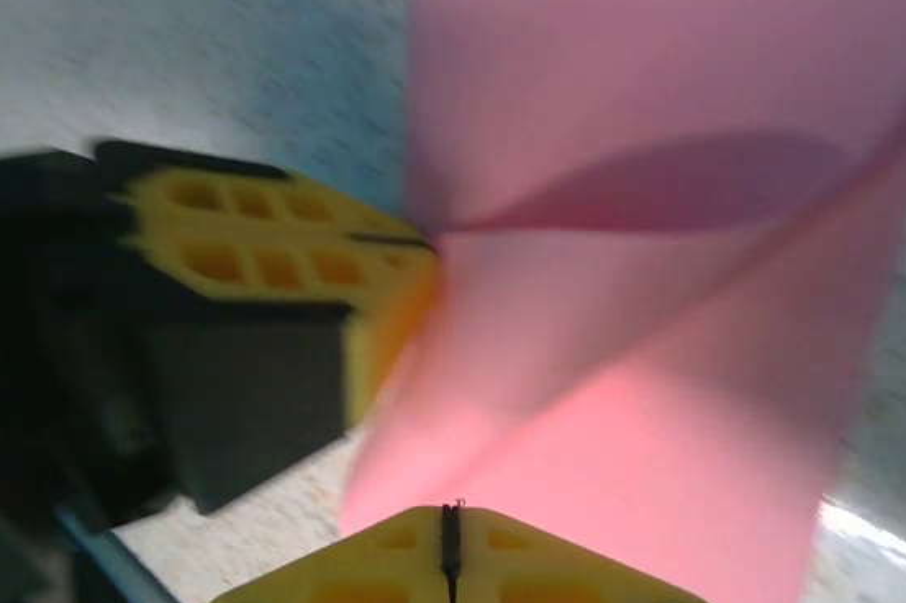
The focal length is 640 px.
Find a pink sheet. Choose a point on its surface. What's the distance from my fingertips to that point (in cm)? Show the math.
Where the fingertips would meet: at (454, 541), depth ~ 9.3 cm
Pink sheet: at (674, 99), depth ~ 10.7 cm
Forward = object depth - fingertip depth = 10.7 - 9.3 = 1.4 cm
Right of the fingertips ~ 3.7 cm
Down from the fingertips ~ -6.9 cm
Straight-line distance = sqrt(forward**2 + right**2 + down**2) = sqrt(1.4**2 + 3.7**2 + (-6.9)**2) = 8.0 cm
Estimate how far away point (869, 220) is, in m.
0.091
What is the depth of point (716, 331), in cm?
10.9
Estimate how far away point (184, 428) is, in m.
0.107
